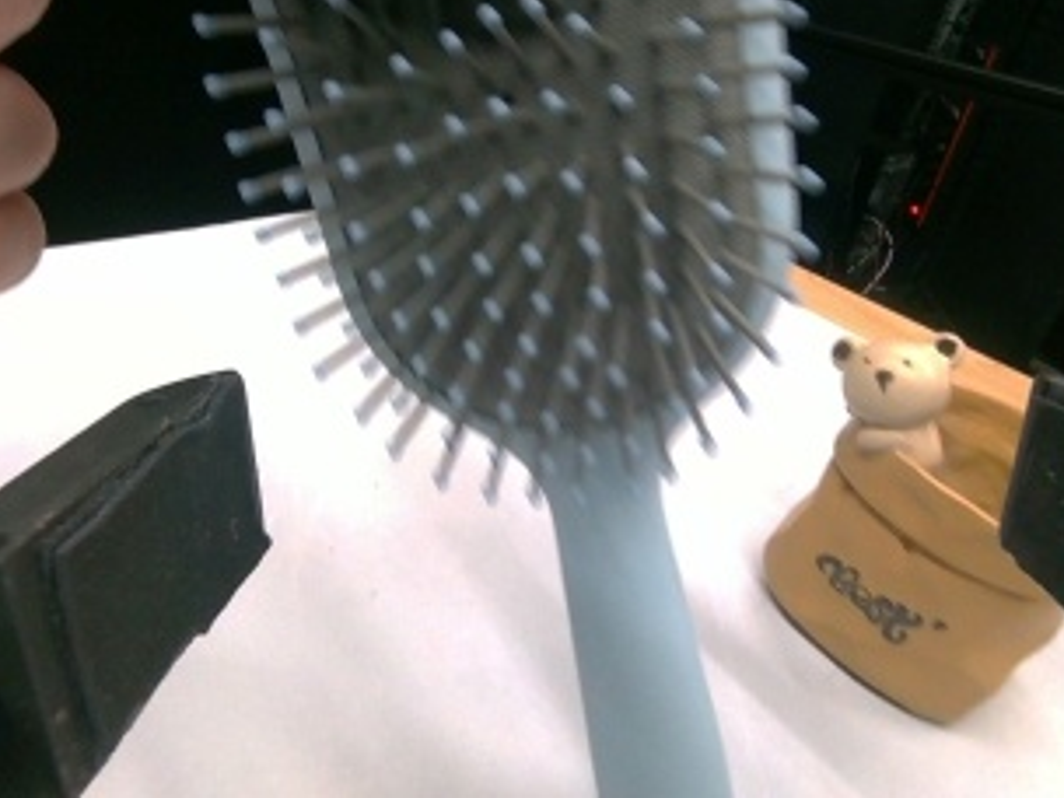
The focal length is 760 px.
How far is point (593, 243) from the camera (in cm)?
10.8
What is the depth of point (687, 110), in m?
0.090
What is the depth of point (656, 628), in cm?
13.7
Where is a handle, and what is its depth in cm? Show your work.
Position in the image: (621, 642)
Endpoints: (575, 651), (693, 630)
Apparent span = √((693 - 575)² + (651 - 630)²) = 120 px
True span ≈ 2.2 cm
Distance = focal length × true span / apparent span = 760 × 2.2 / 120 = 13.9 cm
